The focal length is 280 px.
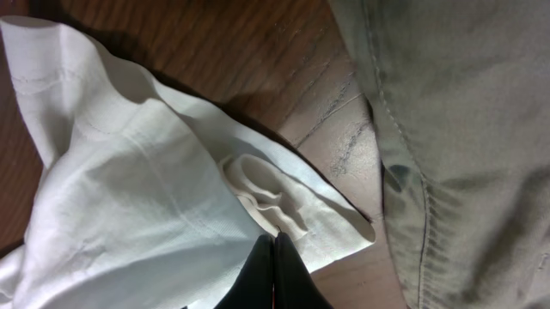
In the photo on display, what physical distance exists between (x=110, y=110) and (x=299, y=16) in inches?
3.38

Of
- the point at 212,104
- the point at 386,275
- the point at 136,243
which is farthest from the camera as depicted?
the point at 386,275

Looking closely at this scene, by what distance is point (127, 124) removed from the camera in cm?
12.2

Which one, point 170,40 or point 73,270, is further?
point 73,270

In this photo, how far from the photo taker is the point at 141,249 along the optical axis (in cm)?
15.1

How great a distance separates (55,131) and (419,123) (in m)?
0.151

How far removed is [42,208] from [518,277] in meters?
0.213

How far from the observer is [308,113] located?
0.120m

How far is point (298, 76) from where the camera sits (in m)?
0.112

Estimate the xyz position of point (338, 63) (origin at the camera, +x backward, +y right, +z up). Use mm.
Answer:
(-107, 25, 34)

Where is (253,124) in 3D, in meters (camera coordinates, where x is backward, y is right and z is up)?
(-0.126, -0.009, 0.013)

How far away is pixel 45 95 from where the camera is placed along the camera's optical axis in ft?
0.389

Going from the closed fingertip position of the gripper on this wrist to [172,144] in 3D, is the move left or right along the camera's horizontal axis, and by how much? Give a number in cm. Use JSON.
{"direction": "left", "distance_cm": 4.5}

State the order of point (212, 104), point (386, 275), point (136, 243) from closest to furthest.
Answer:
1. point (212, 104)
2. point (136, 243)
3. point (386, 275)

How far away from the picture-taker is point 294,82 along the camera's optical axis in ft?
0.371

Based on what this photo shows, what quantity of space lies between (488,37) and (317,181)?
0.298ft

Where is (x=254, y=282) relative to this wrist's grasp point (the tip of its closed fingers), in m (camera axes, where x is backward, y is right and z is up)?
(0.032, -0.004, 0.006)

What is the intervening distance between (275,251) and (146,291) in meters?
0.120

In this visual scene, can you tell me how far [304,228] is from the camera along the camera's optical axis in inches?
5.78

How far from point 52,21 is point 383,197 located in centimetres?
16.5

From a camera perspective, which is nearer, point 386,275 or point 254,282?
point 254,282

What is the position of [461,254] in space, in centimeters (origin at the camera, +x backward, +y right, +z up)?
(-11.7, 8.0, -4.3)

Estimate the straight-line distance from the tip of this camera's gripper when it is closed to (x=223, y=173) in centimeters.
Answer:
5.1

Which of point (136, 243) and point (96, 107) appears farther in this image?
point (136, 243)

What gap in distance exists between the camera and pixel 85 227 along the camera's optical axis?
0.147m

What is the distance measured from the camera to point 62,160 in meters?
0.130

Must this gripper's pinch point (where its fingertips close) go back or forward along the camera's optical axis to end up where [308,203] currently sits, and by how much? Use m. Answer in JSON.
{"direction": "forward", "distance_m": 0.047}
